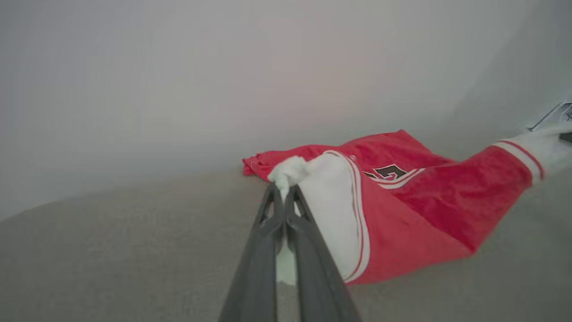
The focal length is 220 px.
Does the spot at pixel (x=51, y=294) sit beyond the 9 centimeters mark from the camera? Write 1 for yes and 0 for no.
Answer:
1
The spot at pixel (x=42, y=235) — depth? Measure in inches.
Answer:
~10.3 inches.
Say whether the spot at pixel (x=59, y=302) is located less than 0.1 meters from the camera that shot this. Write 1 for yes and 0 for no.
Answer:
0
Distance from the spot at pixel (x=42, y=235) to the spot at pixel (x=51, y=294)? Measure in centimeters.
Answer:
~9.2 centimeters.
